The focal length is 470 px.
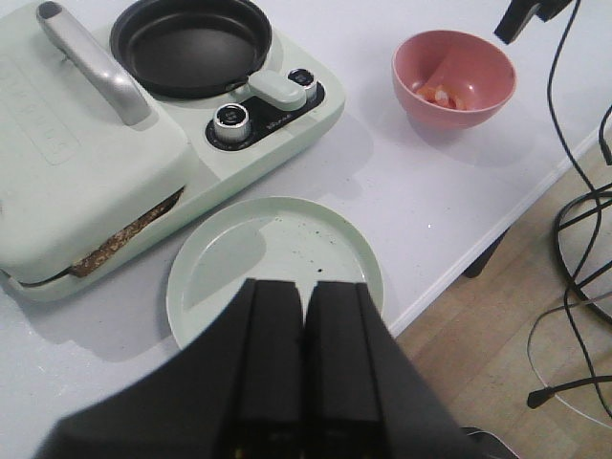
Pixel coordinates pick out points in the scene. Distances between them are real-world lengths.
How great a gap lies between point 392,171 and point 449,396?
852 millimetres

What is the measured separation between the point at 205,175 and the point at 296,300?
0.33 metres

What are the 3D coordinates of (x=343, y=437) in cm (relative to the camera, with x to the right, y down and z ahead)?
(0.5, 3.4, 6.9)

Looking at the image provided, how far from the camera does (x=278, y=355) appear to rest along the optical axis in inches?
3.37

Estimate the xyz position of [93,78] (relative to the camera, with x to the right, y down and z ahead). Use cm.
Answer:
(-15.9, -9.6, 35.2)

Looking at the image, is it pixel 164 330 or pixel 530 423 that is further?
pixel 530 423

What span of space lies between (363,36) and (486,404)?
3.100 ft

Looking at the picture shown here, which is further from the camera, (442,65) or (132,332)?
(442,65)

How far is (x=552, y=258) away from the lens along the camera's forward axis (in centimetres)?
139.0

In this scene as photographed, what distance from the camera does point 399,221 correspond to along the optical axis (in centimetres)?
47.1

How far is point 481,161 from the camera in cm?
52.2

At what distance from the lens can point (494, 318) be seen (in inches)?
50.19

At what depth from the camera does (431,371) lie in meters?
1.18

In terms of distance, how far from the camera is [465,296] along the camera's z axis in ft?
4.28

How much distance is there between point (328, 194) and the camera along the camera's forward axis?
0.49m

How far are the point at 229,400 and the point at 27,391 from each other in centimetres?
37.8

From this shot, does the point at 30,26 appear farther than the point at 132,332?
Yes
